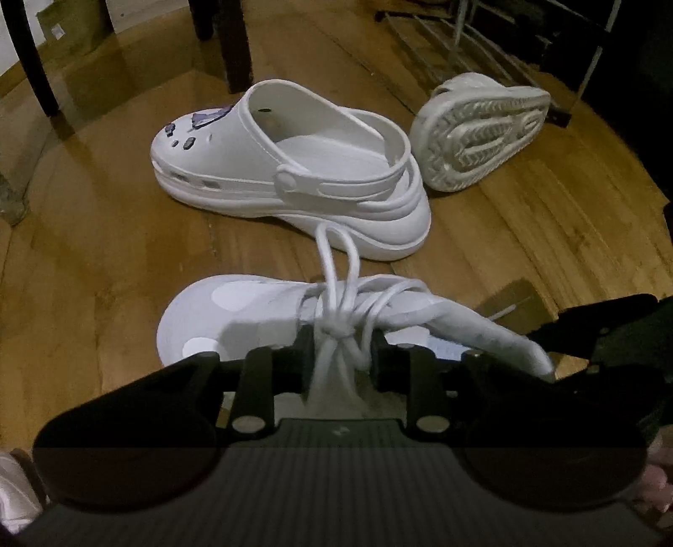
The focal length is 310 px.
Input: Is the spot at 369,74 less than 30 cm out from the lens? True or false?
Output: false
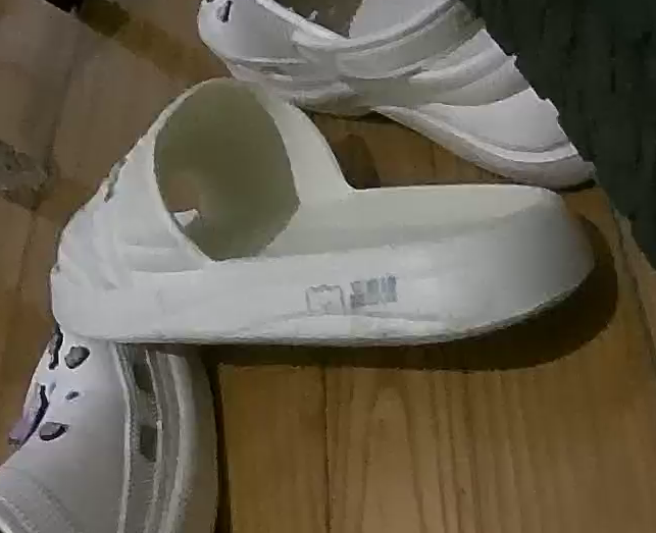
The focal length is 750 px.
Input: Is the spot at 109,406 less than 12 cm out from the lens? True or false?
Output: false
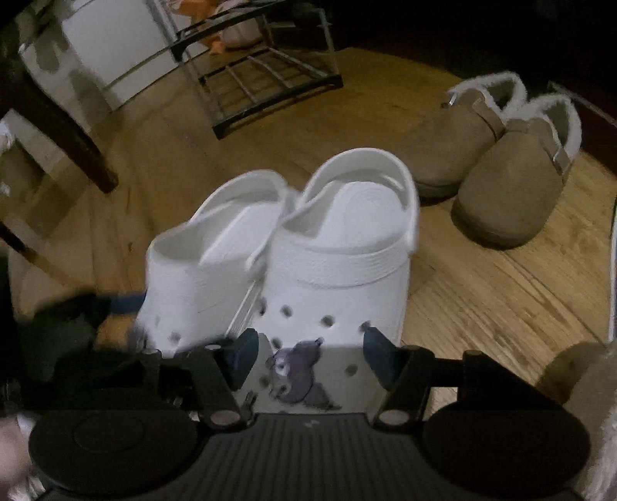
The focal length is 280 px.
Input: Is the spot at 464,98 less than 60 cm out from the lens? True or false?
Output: true
